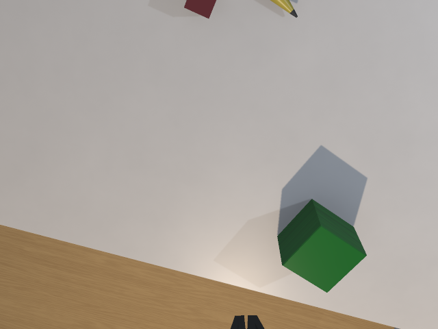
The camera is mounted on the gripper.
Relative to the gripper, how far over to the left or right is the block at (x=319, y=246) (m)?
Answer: right by 0.099 m
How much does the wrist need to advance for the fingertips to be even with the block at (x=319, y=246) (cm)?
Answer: ~26.3 cm
